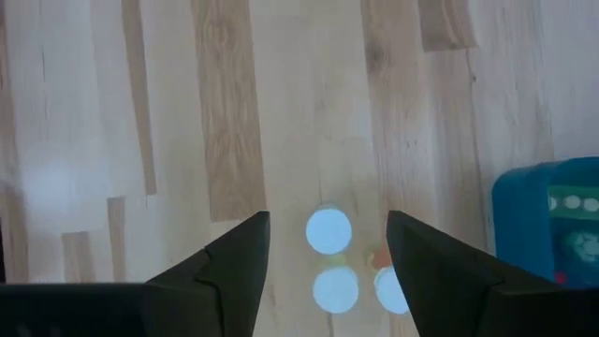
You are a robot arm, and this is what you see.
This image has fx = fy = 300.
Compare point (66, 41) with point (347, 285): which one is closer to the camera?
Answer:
point (347, 285)
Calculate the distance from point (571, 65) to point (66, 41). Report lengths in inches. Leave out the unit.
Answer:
15.9
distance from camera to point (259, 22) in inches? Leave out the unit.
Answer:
9.6
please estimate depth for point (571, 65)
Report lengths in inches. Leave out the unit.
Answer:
8.9
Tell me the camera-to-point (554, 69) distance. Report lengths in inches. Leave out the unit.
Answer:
8.9
